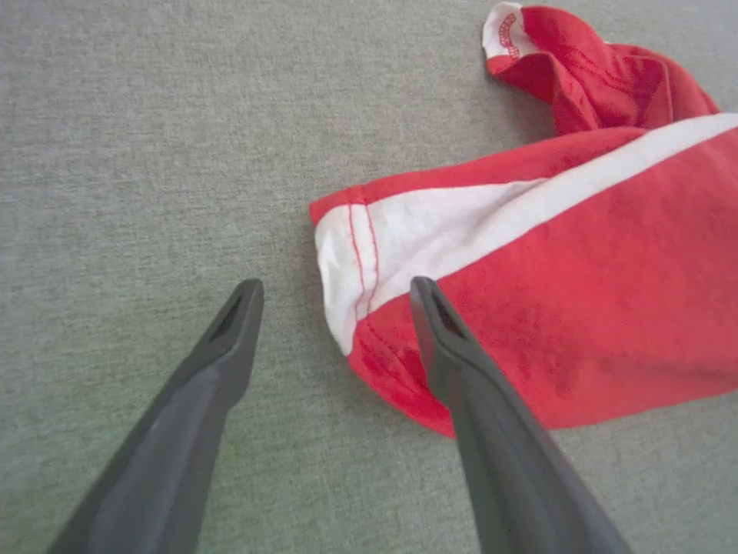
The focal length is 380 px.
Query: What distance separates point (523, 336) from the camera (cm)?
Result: 13.7 centimetres
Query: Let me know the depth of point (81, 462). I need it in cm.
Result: 9.6 centimetres
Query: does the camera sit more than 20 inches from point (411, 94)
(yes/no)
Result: no
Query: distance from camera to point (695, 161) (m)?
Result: 0.156 metres
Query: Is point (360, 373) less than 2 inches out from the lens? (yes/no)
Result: no
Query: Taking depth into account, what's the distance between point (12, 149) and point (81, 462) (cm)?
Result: 9.9 centimetres
